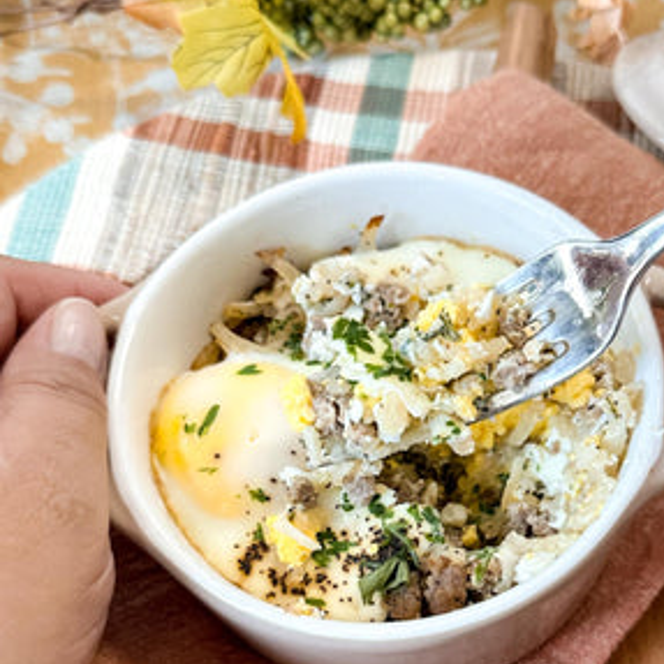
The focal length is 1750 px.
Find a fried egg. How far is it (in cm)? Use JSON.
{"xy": [227, 452], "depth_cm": 35.1}
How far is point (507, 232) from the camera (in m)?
0.38
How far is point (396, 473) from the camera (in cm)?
35.8
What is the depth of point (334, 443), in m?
0.35
